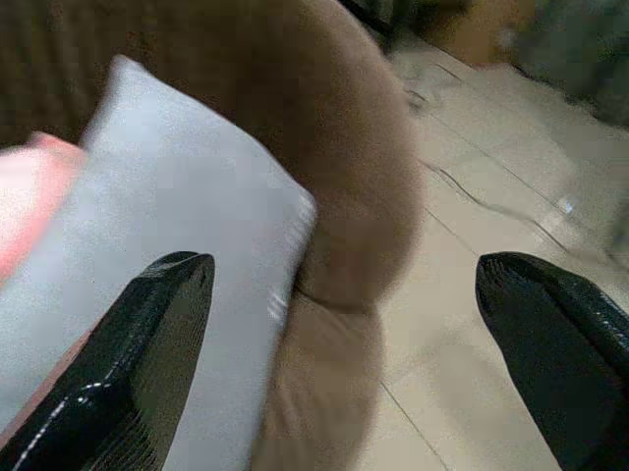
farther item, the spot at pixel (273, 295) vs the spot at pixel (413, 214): the spot at pixel (413, 214)
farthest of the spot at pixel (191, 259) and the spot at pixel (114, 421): the spot at pixel (191, 259)
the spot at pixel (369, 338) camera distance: 53.1 cm
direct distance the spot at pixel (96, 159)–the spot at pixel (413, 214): 31.2 cm
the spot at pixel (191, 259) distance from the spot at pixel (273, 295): 29.5 cm
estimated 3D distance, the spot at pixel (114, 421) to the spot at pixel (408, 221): 40.8 cm
